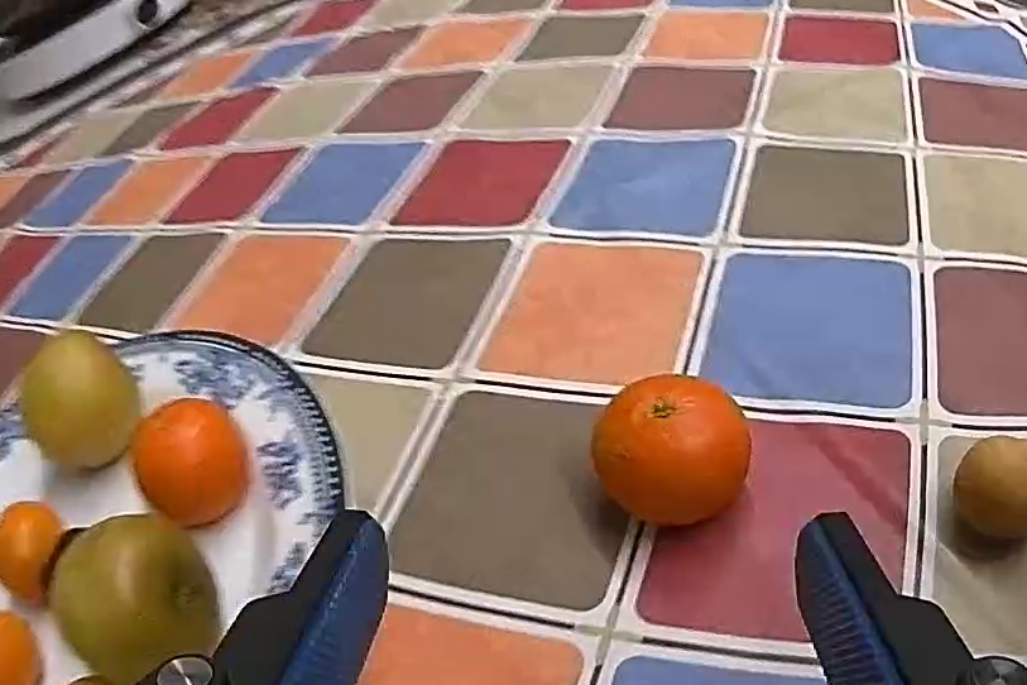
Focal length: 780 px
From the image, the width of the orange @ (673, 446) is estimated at four centimetres.
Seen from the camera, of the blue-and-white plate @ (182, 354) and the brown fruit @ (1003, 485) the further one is the blue-and-white plate.
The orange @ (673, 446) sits nineteen centimetres from the camera.
